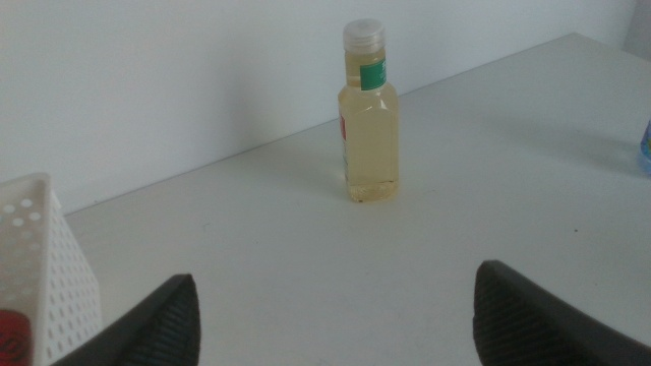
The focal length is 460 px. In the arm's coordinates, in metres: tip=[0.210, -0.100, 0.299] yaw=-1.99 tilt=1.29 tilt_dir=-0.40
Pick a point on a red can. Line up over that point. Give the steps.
Red can: at (14, 347)
Going straight down, the gripper lands: below the image
Error right in the image ≈ -0.301 m
Error up in the image ≈ 0.159 m
Image right, in the arm's axes = (cos(yaw), sin(yaw)) = (cos(-1.99), sin(-1.99)) = (-0.407, -0.913)
Image up, in the arm's axes = (-sin(yaw), cos(yaw)) = (0.913, -0.407)
Move = error right × image right + error up × image up = -0.301 × (-0.407, -0.913) + 0.159 × (0.913, -0.407) = (0.268, 0.210) m
Target = tip + move = (0.210, -0.100) + (0.268, 0.210) = (0.478, 0.110) m
Length of the move = √(0.268² + 0.210²) = 0.340 m
Lined up to begin with (within 0.02 m)? 0.340 ≥ 0.02, so no
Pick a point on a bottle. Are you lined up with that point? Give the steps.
Bottle: at (367, 95)
Going straight down, the gripper lands: below the image
Error right in the image ≈ 0.031 m
Error up in the image ≈ 0.341 m
Image right, in the arm's axes = (cos(yaw), sin(yaw)) = (cos(-1.99), sin(-1.99)) = (-0.407, -0.913)
Image up, in the arm's axes = (-sin(yaw), cos(yaw)) = (0.913, -0.407)
Move = error right × image right + error up × image up = 0.031 × (-0.407, -0.913) + 0.341 × (0.913, -0.407) = (0.299, -0.167) m
Target = tip + move = (0.210, -0.100) + (0.299, -0.167) = (0.509, -0.267) m
Length of the move = √(0.299² + (-0.167)²) = 0.342 m
Lined up (within 0.02 m)? 0.342 ≥ 0.02, so no
